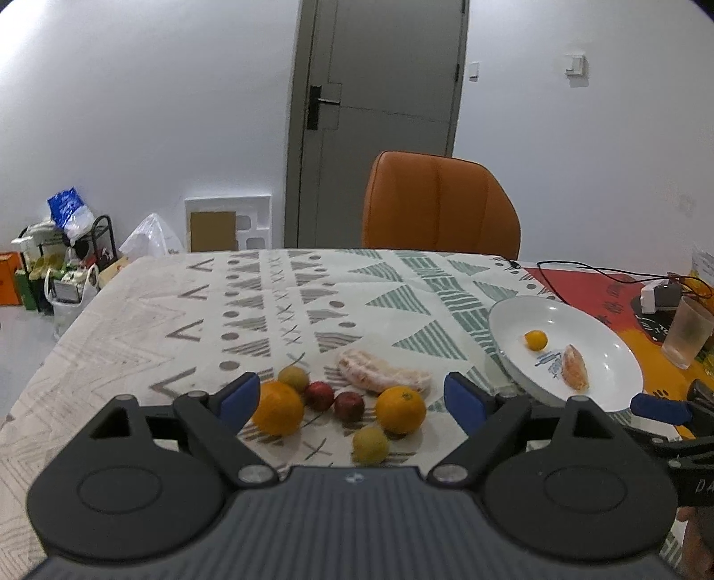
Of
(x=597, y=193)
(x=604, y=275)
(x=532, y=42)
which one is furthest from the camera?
(x=532, y=42)

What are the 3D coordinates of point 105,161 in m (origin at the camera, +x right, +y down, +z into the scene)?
(-1.298, -0.715, 1.261)

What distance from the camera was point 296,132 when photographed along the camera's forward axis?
4.783ft

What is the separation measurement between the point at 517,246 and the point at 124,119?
1.810m

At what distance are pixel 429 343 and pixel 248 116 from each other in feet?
4.911

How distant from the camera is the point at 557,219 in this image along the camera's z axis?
100.8 centimetres

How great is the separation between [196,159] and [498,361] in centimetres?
161.5

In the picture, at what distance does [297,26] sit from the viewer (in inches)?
46.35

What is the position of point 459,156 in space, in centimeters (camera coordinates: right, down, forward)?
(56.5, -75.8, 159.9)

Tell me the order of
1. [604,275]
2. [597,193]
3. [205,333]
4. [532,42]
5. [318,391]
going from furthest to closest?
[532,42]
[597,193]
[604,275]
[205,333]
[318,391]

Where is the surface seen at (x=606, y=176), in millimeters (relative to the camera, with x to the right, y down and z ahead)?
(782, -376, 753)

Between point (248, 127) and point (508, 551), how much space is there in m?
1.699

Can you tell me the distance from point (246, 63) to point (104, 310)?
145.9cm

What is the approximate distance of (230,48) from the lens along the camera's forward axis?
45.88 inches

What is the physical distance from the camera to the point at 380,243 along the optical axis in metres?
0.719

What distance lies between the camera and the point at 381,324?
36.5 centimetres

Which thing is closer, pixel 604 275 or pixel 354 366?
pixel 354 366

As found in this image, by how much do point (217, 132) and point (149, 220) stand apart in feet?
1.770

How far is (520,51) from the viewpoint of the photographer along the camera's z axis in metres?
0.979

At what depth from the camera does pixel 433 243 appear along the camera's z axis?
0.847 metres

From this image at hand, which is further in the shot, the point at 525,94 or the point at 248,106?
the point at 248,106

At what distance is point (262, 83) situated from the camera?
1.301m

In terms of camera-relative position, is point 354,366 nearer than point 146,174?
Yes
